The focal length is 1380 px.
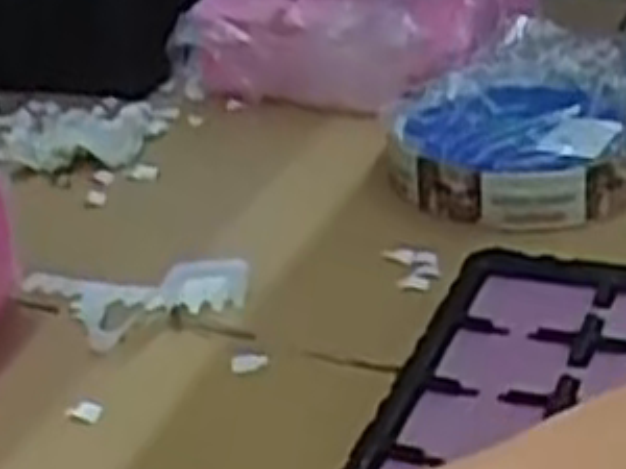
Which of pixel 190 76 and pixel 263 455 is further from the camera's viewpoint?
pixel 190 76

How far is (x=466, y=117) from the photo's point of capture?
1070 mm

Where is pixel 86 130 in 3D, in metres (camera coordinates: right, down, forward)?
(-0.180, -0.083, 1.106)

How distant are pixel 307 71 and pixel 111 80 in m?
0.172

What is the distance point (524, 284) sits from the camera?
3.208 ft

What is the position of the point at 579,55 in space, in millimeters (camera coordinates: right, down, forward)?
(203, -137, 1043)

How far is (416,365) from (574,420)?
57.0 cm

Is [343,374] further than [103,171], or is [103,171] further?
[103,171]

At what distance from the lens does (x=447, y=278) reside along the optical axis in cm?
102.5

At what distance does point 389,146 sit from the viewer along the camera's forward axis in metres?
1.045

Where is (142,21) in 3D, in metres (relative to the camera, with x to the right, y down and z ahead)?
(-0.135, -0.169, 1.099)

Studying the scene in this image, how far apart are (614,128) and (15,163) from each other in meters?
0.478

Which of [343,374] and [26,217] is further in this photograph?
[26,217]

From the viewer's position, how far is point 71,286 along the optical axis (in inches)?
40.17

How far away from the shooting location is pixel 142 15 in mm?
1097

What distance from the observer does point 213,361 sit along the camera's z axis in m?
0.972

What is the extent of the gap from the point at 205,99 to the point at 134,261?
0.151 meters

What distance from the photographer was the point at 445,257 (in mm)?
1039

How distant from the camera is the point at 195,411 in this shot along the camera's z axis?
0.958 meters

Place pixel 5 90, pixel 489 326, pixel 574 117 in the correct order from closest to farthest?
pixel 489 326
pixel 574 117
pixel 5 90

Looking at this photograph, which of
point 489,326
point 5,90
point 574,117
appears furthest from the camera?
point 5,90

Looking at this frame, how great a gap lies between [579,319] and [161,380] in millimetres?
292
